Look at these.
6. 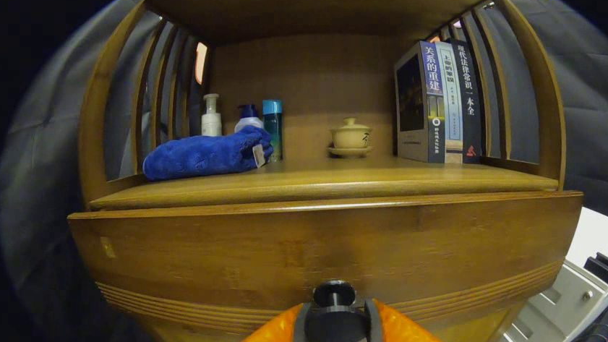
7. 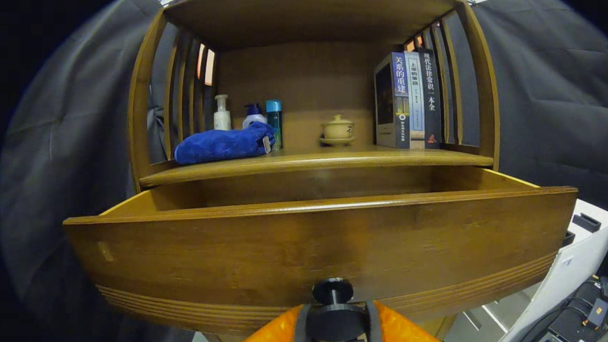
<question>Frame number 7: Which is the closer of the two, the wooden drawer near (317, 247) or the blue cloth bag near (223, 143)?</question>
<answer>the wooden drawer</answer>
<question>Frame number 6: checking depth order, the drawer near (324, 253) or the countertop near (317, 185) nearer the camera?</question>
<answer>the drawer</answer>
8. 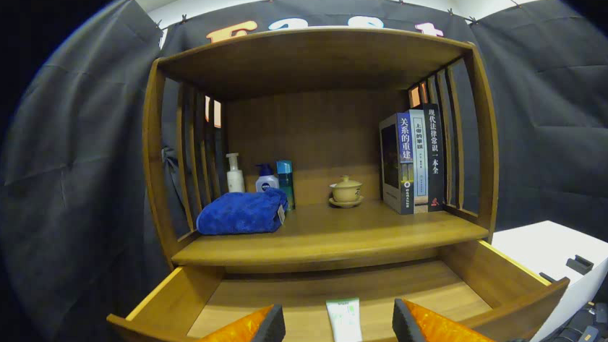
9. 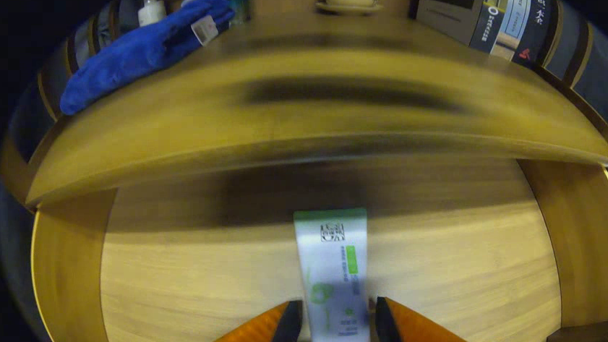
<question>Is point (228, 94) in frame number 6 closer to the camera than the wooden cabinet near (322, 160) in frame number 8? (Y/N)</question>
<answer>Y</answer>
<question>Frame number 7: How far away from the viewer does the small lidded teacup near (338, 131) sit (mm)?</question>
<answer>563 mm</answer>
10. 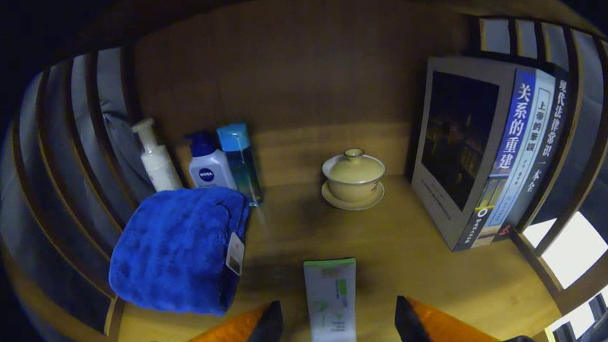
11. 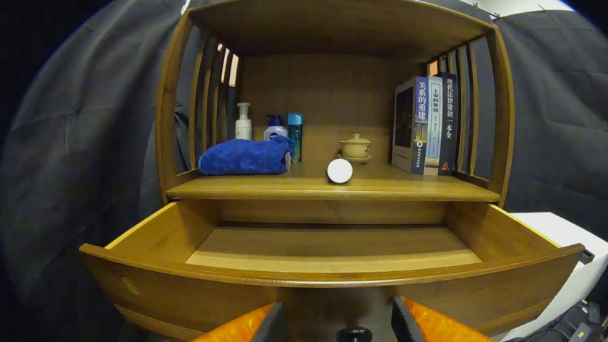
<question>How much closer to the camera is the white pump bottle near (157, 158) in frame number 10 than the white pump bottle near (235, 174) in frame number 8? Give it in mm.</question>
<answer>327 mm</answer>
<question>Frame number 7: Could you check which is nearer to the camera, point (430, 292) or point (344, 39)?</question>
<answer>point (430, 292)</answer>
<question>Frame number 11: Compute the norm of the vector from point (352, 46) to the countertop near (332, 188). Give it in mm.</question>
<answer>499 mm</answer>
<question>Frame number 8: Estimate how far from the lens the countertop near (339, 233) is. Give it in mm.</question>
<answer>398 mm</answer>
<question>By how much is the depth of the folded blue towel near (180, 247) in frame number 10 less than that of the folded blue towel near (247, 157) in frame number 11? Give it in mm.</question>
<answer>220 mm</answer>
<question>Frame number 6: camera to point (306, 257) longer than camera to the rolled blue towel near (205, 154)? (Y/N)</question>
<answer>N</answer>
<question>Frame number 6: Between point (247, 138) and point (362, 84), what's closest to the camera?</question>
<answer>point (247, 138)</answer>
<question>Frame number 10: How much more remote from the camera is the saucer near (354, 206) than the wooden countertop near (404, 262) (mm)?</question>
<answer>85 mm</answer>
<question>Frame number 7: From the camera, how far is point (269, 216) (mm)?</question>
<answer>134 mm</answer>
